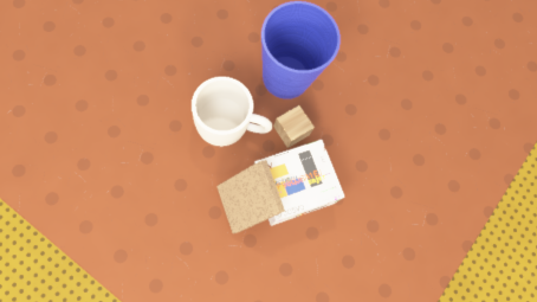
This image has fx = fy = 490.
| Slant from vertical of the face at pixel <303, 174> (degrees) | 90 degrees |
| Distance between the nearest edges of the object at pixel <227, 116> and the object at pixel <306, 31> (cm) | 3.3 centimeters |
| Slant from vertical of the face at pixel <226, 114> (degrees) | 90 degrees |
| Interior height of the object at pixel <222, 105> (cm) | 5.3 centimeters |
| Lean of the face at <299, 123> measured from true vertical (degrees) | 90 degrees |
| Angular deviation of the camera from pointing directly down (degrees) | 17 degrees |
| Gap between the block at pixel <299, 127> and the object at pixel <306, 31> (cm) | 1.8 centimeters |
